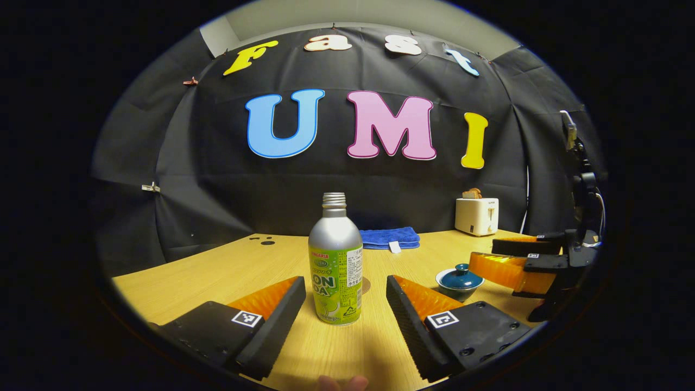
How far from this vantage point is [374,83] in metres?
0.527

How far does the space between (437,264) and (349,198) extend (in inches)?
14.99

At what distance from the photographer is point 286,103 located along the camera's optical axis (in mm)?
517

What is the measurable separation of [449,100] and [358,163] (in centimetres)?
56.3

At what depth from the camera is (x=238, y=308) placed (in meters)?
0.070

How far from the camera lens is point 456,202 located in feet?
2.216

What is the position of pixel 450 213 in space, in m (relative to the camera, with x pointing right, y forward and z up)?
(0.464, 0.680, -0.075)

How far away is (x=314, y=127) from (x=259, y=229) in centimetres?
47.6

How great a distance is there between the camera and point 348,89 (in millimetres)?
523

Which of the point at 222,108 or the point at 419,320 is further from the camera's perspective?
the point at 222,108

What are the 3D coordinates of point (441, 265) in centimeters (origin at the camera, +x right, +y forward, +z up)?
(23.1, 35.2, -18.6)

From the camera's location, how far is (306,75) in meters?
0.500

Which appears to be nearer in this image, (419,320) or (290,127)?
(419,320)

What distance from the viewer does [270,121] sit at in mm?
518

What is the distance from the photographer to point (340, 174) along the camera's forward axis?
0.584 metres

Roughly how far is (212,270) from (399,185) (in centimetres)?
66.4

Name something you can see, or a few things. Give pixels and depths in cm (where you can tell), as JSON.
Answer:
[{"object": "silver water bottle", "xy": [335, 260]}, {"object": "teacup", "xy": [459, 280], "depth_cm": 18.1}]
